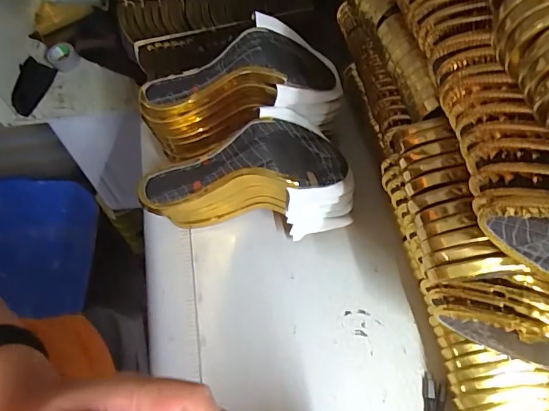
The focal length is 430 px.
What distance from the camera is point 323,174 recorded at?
45.7cm

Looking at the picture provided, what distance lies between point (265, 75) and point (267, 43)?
0.137 feet

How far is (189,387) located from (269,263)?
29.3cm

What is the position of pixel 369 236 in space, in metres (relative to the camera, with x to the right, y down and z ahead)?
(0.115, 0.037, 0.524)

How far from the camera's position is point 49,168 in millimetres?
1237

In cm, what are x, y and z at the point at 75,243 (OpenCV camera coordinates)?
(-64.6, 12.5, 141.7)

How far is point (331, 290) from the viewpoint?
503 mm

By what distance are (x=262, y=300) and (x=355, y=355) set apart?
0.393ft

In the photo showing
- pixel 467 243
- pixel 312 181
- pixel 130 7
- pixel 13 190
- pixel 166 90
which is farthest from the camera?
pixel 13 190

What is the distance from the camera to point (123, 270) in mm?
1440

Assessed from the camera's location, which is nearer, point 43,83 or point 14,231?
point 43,83

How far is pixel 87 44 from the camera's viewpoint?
2.395 ft

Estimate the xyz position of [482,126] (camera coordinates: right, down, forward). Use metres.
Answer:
(0.138, -0.053, 0.288)

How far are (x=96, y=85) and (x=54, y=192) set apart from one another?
2.284 ft

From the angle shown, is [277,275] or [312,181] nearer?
[312,181]

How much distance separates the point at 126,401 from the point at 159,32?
2.038ft

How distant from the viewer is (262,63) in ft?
1.510

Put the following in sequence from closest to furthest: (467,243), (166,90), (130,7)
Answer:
(467,243) → (166,90) → (130,7)

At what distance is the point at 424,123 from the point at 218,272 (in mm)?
283

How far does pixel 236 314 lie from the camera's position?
19.59 inches

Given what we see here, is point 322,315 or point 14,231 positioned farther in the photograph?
point 14,231

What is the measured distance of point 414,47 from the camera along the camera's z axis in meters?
0.422

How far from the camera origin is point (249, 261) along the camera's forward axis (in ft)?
1.712
